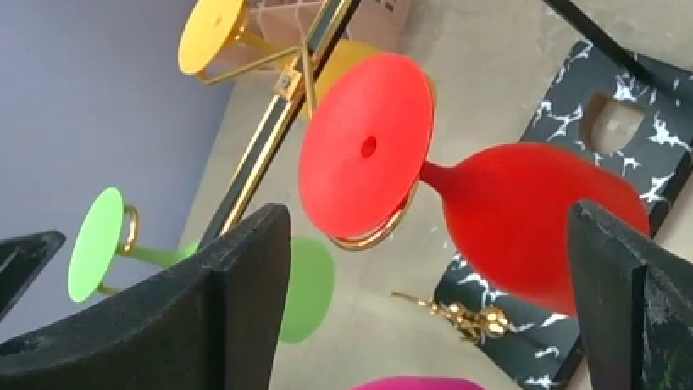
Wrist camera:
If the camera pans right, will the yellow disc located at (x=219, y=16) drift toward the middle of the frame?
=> no
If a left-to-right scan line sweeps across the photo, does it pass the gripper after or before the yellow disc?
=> after
